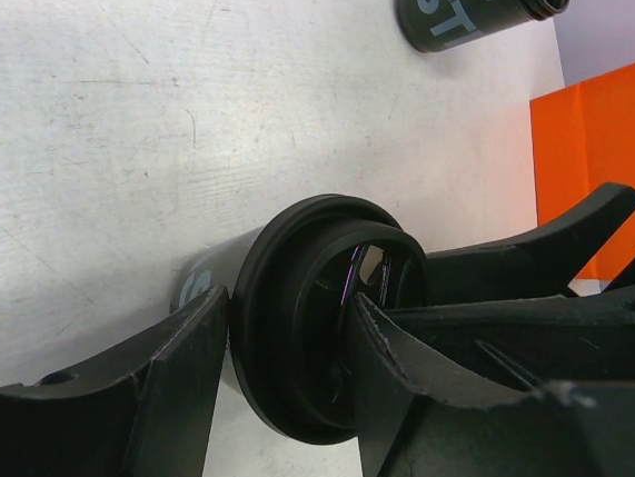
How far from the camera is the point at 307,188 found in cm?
27.9

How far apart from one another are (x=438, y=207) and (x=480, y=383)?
1.025ft

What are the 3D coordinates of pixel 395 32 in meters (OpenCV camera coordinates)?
(0.063, -0.166, 0.358)

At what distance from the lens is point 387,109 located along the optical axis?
34.0cm

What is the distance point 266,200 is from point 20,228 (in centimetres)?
12.6

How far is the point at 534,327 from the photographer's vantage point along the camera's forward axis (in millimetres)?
131

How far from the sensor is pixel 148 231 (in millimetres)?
210

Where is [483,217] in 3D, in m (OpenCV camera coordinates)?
(0.157, -0.020, 0.422)

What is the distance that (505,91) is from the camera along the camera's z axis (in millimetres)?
479

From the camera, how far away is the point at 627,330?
4.82 inches

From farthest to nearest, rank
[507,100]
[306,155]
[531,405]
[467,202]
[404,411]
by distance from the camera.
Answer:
[507,100], [467,202], [306,155], [404,411], [531,405]

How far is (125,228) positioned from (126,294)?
0.101 feet

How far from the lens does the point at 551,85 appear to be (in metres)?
0.566

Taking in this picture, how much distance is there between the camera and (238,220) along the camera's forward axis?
9.61 inches

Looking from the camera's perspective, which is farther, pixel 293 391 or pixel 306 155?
pixel 306 155

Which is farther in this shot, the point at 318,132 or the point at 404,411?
the point at 318,132

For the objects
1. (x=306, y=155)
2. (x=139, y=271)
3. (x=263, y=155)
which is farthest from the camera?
(x=306, y=155)

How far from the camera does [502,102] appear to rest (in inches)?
18.51

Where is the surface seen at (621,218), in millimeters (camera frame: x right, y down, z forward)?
(135, -9, 198)

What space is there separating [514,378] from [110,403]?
0.118 meters

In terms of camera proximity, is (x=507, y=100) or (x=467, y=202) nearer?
(x=467, y=202)

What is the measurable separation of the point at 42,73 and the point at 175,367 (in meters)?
0.165

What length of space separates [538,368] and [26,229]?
19.8 centimetres
